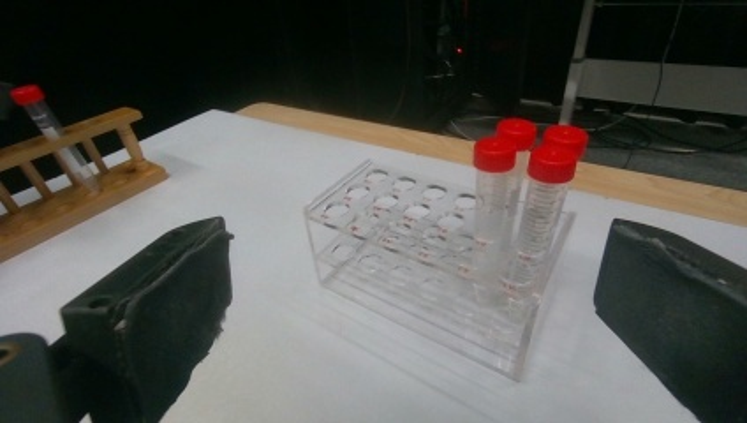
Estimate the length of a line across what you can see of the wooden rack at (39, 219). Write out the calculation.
Physical size ~ 8.4 cm
Endpoints: (51, 141), (84, 219)
Size in the image = sqrt((84 - 51)**2 + (219 - 141)**2) = 85 px
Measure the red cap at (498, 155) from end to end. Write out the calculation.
Physical size ~ 1.9 cm
Endpoints: (474, 155), (515, 155)
Size in the image = 515 - 474 = 41 px
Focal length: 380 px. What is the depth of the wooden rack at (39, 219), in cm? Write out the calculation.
Distance = focal length * physical size / size in the image = 380 * 8.4 / 85 = 37.6 cm
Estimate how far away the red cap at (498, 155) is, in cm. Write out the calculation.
Distance = focal length * physical size / size in the image = 380 * 1.9 / 41 = 17.6 cm
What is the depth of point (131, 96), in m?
1.139
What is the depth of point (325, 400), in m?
0.223
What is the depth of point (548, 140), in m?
0.193
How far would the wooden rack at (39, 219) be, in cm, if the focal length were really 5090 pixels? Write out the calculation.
Distance = focal length * physical size / size in the image = 5090 * 8.4 / 85 = 503.0 cm
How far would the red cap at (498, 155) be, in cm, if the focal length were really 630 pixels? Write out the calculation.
Distance = focal length * physical size / size in the image = 630 * 1.9 / 41 = 29.2 cm
